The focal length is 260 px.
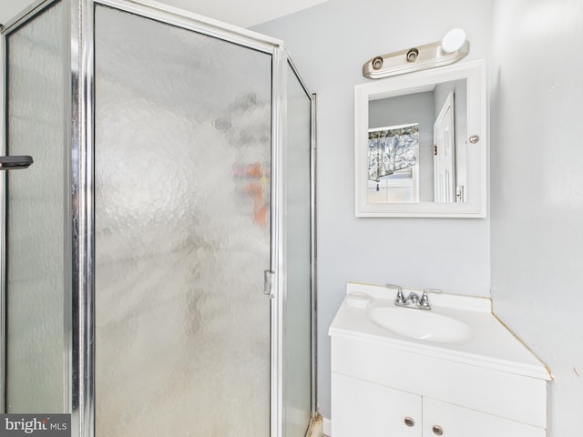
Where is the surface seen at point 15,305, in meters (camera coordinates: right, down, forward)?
(-0.92, 0.29, 0.86)

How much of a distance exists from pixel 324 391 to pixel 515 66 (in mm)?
1739

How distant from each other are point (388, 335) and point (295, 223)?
0.59 metres

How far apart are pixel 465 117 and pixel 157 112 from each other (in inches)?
50.7

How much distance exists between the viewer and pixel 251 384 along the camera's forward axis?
98cm

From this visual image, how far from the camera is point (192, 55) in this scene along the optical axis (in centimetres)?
82

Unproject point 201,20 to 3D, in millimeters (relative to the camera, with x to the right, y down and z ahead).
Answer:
(-286, -632, 821)

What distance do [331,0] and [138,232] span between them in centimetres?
159

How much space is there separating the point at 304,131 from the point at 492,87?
0.86 m

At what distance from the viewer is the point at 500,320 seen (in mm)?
1073

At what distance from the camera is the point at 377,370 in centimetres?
95

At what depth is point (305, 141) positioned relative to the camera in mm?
1362

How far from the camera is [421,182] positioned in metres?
1.28

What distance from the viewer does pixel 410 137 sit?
4.26ft

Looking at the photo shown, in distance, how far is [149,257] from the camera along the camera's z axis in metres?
0.75

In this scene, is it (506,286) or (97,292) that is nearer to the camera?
(97,292)

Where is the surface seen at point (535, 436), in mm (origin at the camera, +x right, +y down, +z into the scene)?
(717, 642, 757)

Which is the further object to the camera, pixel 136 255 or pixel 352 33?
pixel 352 33

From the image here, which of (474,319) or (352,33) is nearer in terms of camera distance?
(474,319)

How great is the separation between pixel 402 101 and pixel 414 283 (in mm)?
926

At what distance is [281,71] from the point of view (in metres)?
1.02

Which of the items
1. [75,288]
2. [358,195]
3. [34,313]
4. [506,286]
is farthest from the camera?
[358,195]

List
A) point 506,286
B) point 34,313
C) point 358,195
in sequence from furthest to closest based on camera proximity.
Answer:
point 358,195 > point 506,286 > point 34,313
